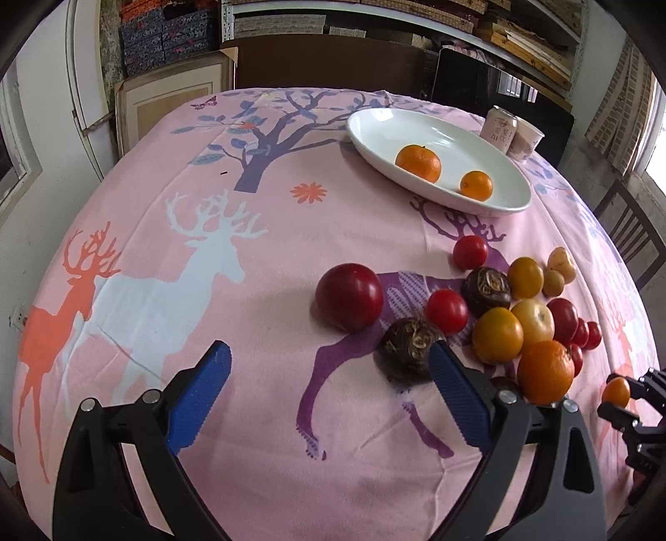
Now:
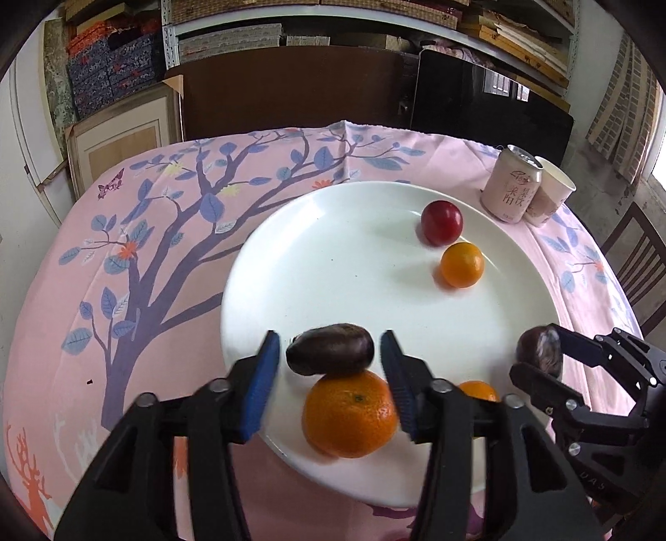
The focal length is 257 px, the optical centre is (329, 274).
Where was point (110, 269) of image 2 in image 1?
[234, 132]
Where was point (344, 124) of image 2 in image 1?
[384, 92]
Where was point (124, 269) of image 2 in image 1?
[248, 132]
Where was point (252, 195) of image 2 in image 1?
[334, 114]
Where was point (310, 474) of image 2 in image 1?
[406, 173]
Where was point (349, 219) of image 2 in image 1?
[399, 125]
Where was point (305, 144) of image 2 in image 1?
[362, 96]
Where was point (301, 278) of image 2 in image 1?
[377, 139]
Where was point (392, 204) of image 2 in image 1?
[422, 124]
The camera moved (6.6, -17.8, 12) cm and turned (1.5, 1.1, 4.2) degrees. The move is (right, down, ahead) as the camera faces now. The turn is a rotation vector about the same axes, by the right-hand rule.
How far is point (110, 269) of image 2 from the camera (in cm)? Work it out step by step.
In image 1: (234, 132)
Lens distortion: too large to triangulate
Depth ≈ 18.9 cm
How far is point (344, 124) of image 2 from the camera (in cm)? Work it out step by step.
In image 1: (384, 92)
Lens distortion: too large to triangulate
Depth ≈ 38.8 cm
